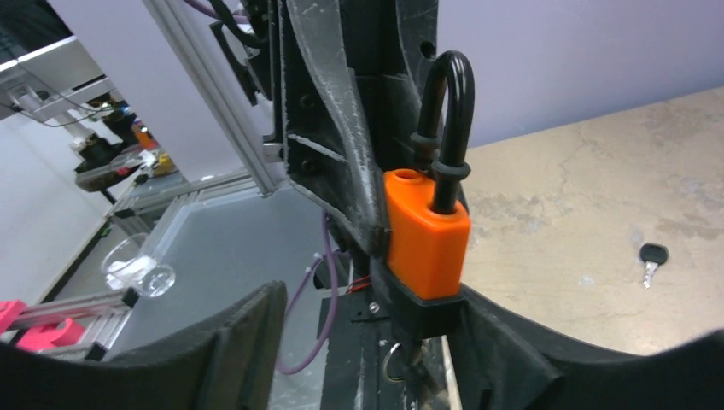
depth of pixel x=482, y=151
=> The camera is separated from pixel x=482, y=151 by 693 millimeters.
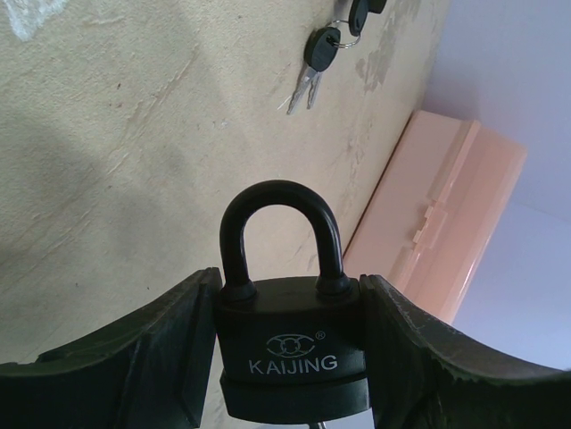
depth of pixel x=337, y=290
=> The camera is separated from pixel x=337, y=290 by 131 millimeters.
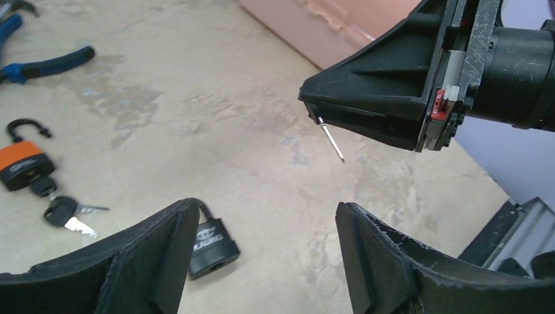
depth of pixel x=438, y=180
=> The camera is separated from pixel x=438, y=180 by 536 millimeters.
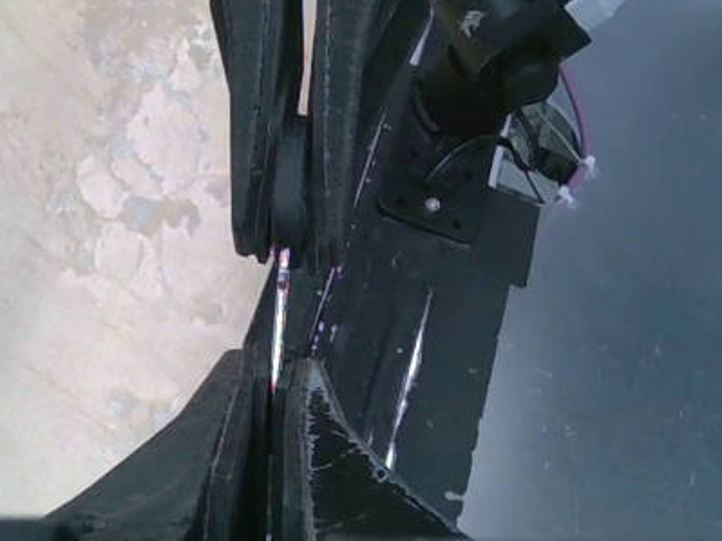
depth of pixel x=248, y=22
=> The camera is separated from pixel x=248, y=22 by 136 millimeters.
